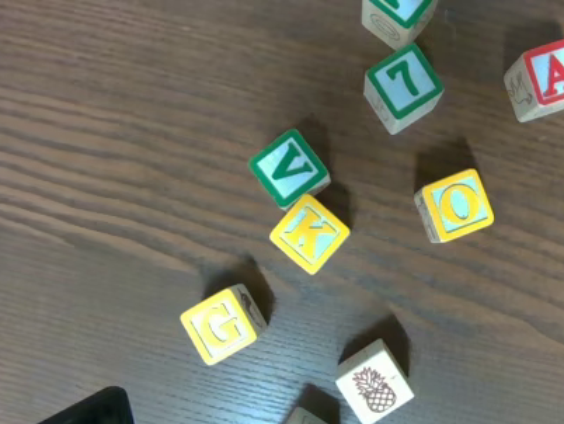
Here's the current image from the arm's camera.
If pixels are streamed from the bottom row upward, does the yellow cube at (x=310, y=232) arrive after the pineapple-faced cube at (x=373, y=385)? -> yes
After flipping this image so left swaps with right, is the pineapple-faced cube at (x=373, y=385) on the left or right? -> left
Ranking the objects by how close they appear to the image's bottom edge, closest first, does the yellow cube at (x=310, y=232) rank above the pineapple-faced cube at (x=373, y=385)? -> no
